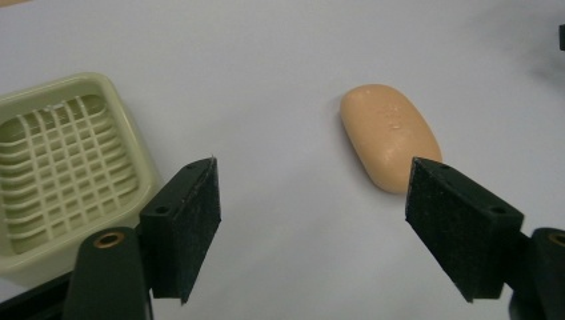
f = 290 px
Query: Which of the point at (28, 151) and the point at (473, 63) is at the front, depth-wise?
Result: point at (28, 151)
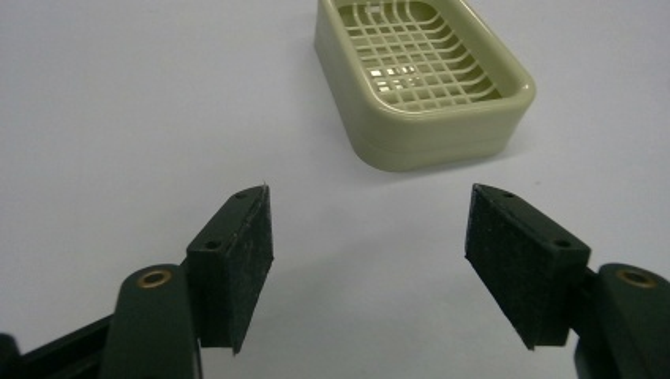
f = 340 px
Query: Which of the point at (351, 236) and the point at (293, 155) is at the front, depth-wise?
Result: point at (351, 236)
